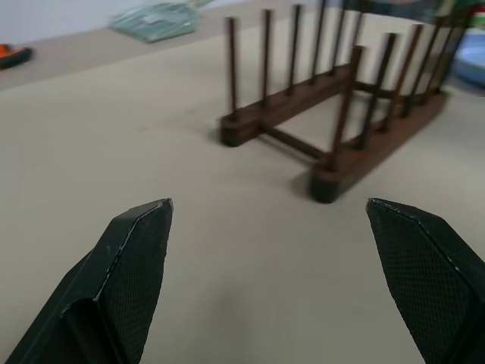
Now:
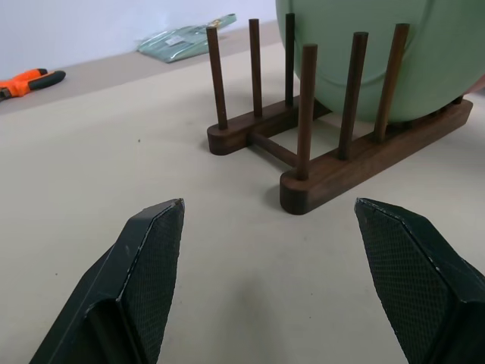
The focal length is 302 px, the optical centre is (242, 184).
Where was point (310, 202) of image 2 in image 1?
[340, 190]
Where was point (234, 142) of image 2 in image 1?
[247, 132]
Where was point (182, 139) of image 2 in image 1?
[188, 127]
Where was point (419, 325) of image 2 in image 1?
on the gripper
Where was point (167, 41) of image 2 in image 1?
[143, 18]
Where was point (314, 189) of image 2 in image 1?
[344, 179]
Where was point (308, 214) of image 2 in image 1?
[336, 204]
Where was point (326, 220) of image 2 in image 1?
[355, 209]
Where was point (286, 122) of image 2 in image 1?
[292, 111]
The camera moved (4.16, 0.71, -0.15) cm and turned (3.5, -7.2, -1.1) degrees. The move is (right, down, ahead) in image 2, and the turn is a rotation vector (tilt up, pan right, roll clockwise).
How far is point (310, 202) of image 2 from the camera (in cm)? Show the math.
Match in image 1: (340, 190)
Lens distortion: small
With the camera's turn undone = (340, 190) rotated by (-3.5, 7.2, 1.1) degrees = (384, 212)
Disparity in x = 384 - 310 = 74 px
Pixels from centre = 384 - 242 = 142 px
Depth = (focal length * move right - pixels from centre * move ahead) / disparity = (302 * 4.16 - 142 * (-0.15)) / 74 = (1256.32 - (-21.3)) / 74 = 1277.62 / 74 = 17.3 cm
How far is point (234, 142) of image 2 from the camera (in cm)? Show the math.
Match in image 1: (247, 132)
Lens distortion: small
With the camera's turn undone = (247, 132) rotated by (-3.5, 7.2, 1.1) degrees = (286, 151)
Disparity in x = 286 - 234 = 52 px
Pixels from centre = 286 - 242 = 44 px
Depth = (focal length * move right - pixels from centre * move ahead) / disparity = (302 * 4.16 - 44 * (-0.15)) / 52 = (1256.32 - (-6.6)) / 52 = 1262.92 / 52 = 24.3 cm
